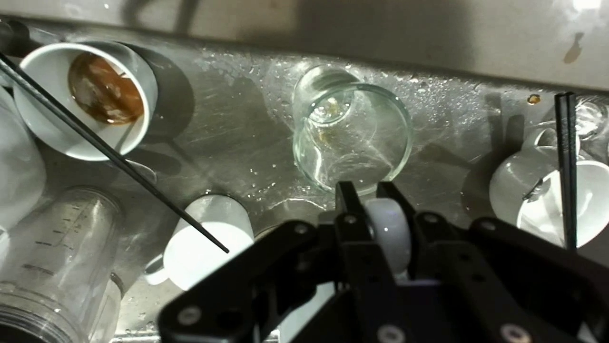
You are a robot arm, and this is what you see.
What is the depth value of the spot at (267, 17)?
a: 0.14 m
b: 0.22 m
c: 0.09 m
Answer: a
What is the depth value of the spot at (593, 54)?
a: 0.09 m
b: 0.63 m
c: 0.33 m
d: 0.17 m
Answer: d
What is the depth value of the spot at (347, 202)?
a: 0.07 m
b: 0.61 m
c: 0.30 m
d: 0.15 m
Answer: d
What is the depth value of the spot at (159, 288)?
a: 0.42 m
b: 0.86 m
Answer: a
What is the depth value of the spot at (433, 238)?
a: 0.06 m
b: 0.11 m
c: 0.04 m
d: 0.08 m
Answer: b
